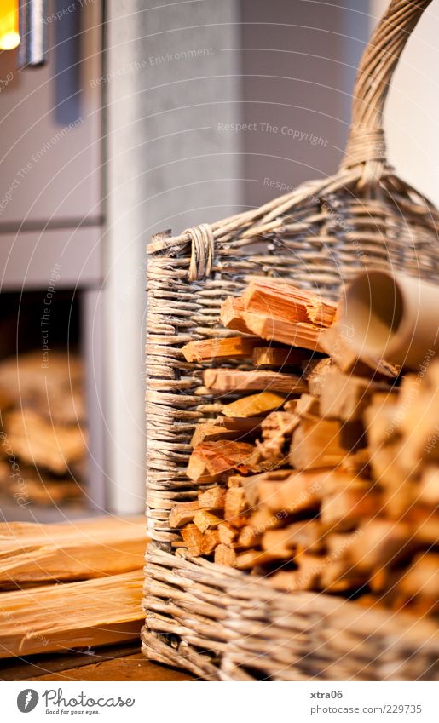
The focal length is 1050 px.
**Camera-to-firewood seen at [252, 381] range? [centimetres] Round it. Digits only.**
90

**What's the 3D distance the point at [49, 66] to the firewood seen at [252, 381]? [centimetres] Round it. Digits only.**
49

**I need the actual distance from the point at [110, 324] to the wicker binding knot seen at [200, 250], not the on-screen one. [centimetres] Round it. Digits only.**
29

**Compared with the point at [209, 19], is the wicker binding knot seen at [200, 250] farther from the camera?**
No.

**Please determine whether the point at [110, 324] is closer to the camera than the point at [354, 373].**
No.

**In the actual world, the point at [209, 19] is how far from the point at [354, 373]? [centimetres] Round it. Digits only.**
59

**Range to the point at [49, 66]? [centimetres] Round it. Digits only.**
117

